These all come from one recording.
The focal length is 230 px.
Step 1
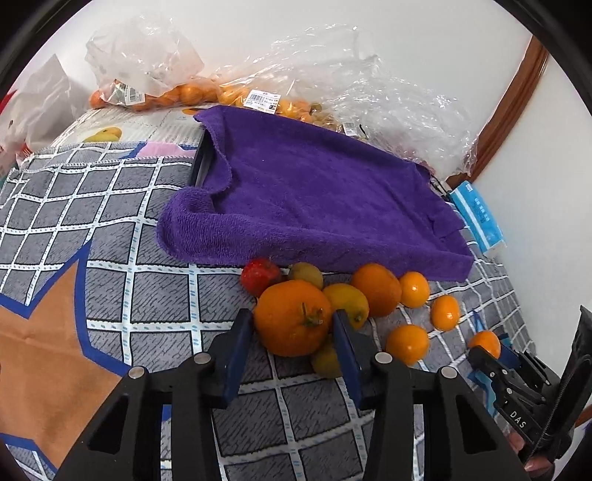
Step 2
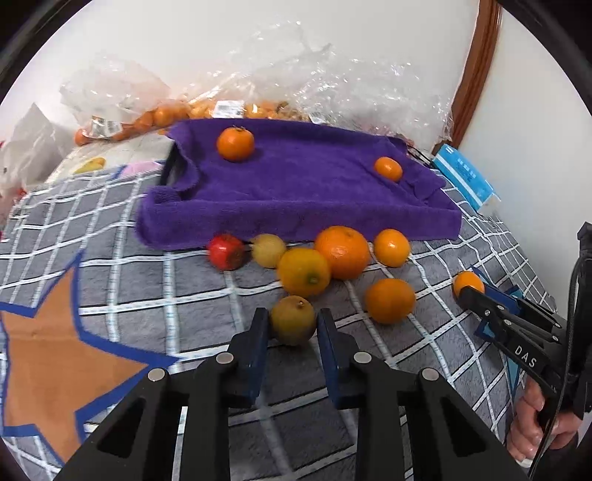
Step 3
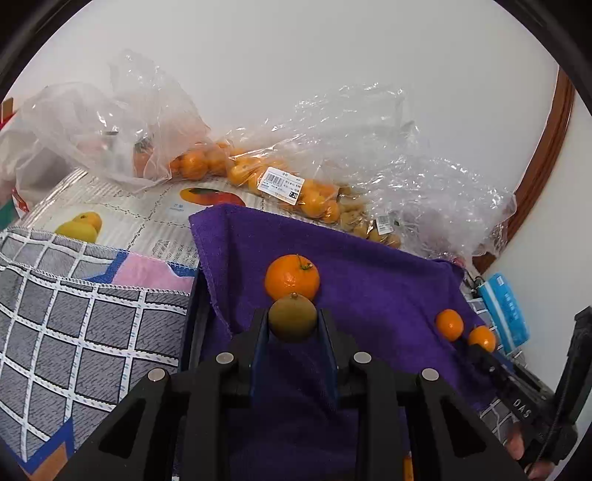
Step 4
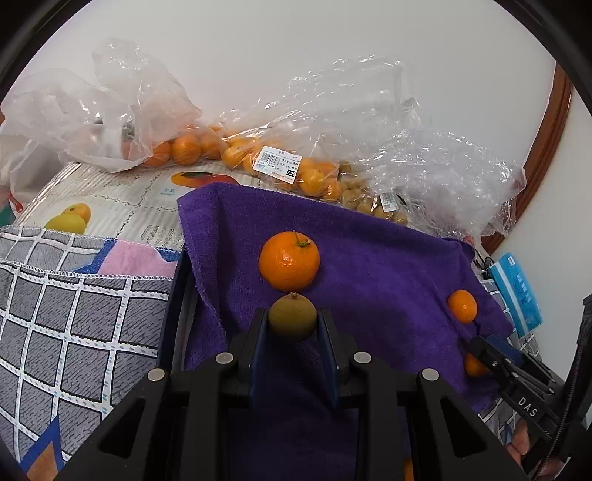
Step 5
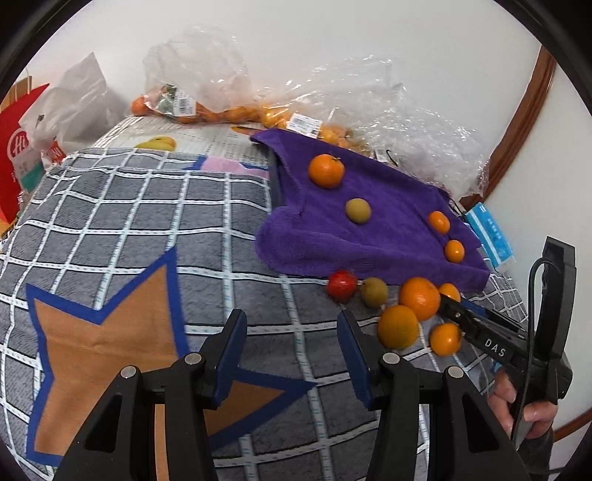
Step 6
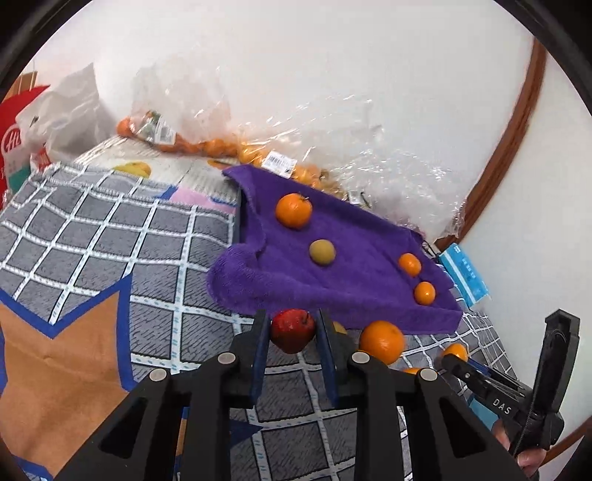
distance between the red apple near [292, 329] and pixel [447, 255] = 19.8 inches
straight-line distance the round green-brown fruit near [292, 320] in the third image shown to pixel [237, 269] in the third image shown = 3.5 inches
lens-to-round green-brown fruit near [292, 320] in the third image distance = 4.1 inches
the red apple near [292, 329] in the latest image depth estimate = 4.1 inches
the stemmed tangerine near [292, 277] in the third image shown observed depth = 6.4 inches
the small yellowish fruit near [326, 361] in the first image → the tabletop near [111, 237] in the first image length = 6.2 inches
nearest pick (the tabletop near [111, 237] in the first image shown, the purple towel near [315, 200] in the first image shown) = the tabletop
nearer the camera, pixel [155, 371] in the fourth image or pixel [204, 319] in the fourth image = pixel [155, 371] in the fourth image
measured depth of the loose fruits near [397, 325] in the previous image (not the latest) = 5.6 inches
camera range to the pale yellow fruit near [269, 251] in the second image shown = 5.8 inches
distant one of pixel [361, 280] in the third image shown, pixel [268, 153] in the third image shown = pixel [268, 153] in the third image shown
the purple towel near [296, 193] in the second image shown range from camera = 8.6 inches
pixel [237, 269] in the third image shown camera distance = 7.1 inches
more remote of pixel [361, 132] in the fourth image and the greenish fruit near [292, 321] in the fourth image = pixel [361, 132] in the fourth image
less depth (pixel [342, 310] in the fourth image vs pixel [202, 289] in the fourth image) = pixel [202, 289] in the fourth image
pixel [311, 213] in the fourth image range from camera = 8.0 inches
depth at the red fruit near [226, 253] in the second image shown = 5.5 inches
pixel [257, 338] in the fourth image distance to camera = 3.5 inches
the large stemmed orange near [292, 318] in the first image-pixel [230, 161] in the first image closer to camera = the large stemmed orange near [292, 318] in the first image
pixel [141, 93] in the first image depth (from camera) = 7.8 inches
